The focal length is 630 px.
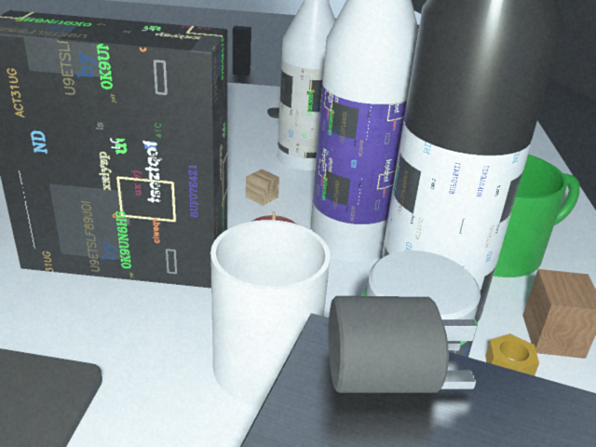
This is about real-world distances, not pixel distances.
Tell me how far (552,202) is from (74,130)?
0.382 m

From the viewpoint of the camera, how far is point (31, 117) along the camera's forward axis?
450mm

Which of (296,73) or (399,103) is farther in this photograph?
(296,73)

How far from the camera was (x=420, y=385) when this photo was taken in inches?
9.68

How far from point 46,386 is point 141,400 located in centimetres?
6.1

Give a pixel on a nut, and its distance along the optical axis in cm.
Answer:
(513, 352), 46.9 cm

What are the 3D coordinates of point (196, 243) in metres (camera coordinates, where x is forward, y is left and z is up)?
(0.497, 0.079, -0.016)

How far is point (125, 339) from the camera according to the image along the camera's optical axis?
1.525ft

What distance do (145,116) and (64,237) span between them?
0.133 meters

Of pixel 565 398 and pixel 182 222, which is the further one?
pixel 182 222

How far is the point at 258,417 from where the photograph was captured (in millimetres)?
244

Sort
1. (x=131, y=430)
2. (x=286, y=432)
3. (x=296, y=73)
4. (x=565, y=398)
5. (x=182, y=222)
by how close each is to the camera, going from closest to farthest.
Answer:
(x=286, y=432)
(x=565, y=398)
(x=131, y=430)
(x=182, y=222)
(x=296, y=73)

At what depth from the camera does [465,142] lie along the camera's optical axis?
0.403m

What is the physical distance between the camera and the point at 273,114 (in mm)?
823

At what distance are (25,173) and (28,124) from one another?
42 mm

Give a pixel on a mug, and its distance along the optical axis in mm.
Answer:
(263,312), 376 mm

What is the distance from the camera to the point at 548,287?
0.471m

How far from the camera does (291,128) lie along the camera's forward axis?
684 mm

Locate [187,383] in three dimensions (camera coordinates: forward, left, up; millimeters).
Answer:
(433, 76, -110)

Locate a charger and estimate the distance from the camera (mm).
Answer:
(394, 345), 241 mm

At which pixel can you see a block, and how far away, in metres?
(562, 313), 0.456 metres
